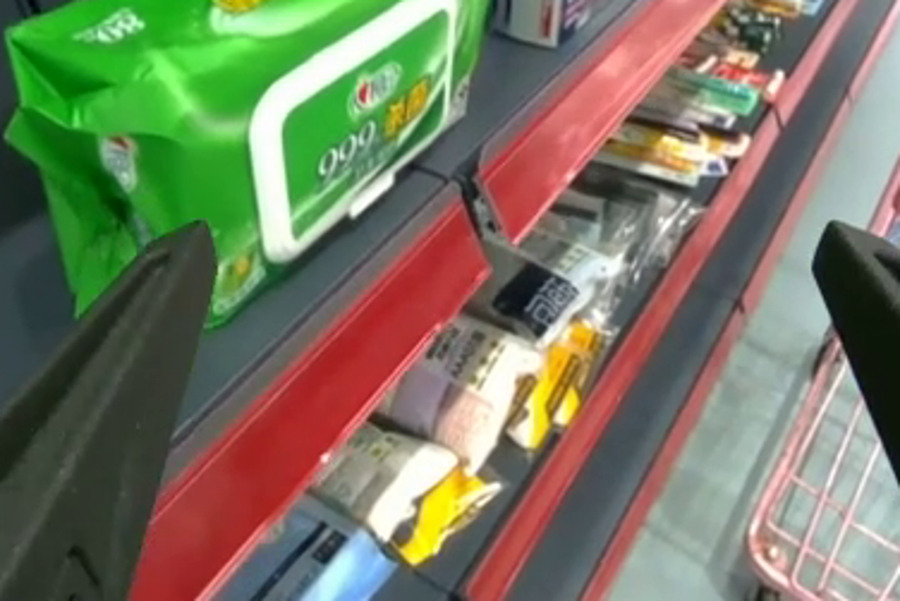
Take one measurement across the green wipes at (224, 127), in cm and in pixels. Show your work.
True span ≈ 19.8 cm
Endpoints: (48, 205), (490, 10)
Span in pixels = √((490 − 48)² + (205 − 10)²) = 483 px
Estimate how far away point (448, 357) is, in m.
0.734
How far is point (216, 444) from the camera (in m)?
0.264
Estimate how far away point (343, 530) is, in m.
0.647
